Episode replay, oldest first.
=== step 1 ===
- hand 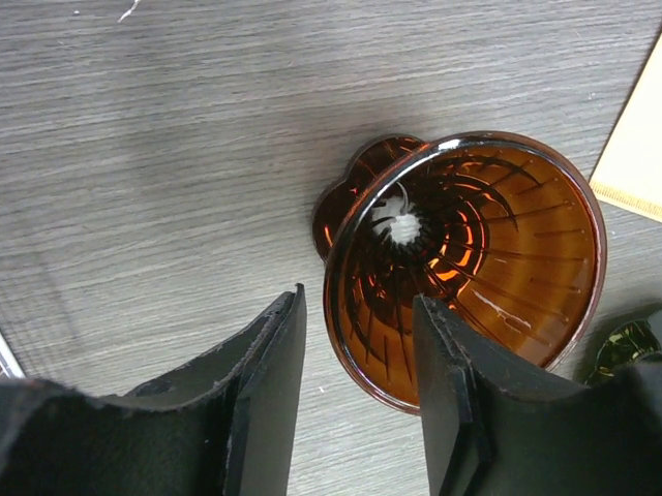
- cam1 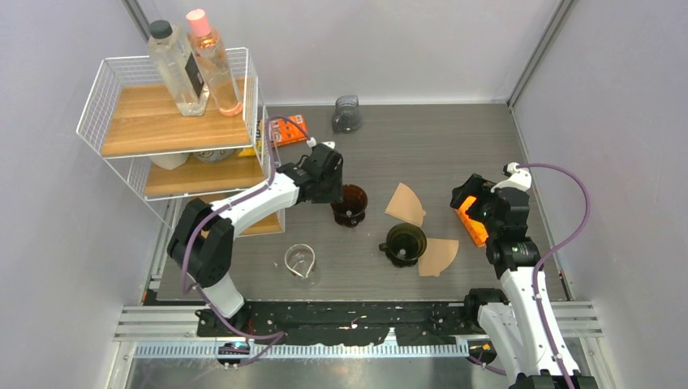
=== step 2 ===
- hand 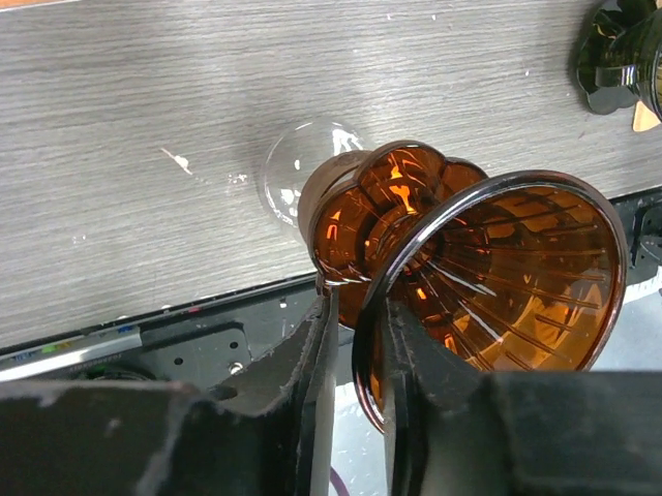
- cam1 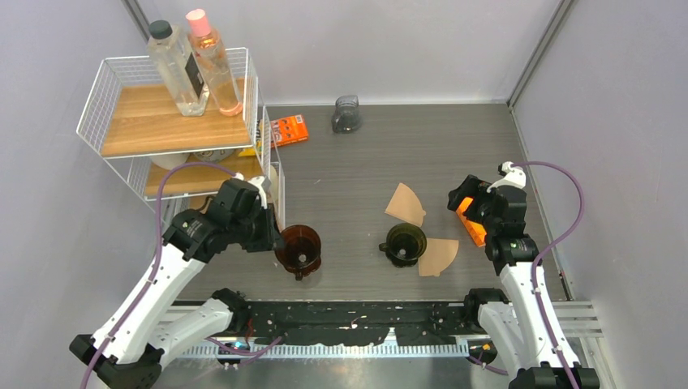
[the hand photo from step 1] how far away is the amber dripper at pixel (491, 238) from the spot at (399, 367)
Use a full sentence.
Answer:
The segment joining the spot at (399, 367) and the amber dripper at pixel (491, 238) has a length of 2.8 inches.
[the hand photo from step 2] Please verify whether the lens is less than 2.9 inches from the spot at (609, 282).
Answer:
nope
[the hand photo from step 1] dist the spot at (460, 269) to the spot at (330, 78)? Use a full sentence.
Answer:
A string stretched from the spot at (460, 269) to the spot at (330, 78) would measure 4.3 inches.
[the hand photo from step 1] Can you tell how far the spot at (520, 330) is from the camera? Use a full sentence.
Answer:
The spot at (520, 330) lies at roughly 7.0 inches from the camera.
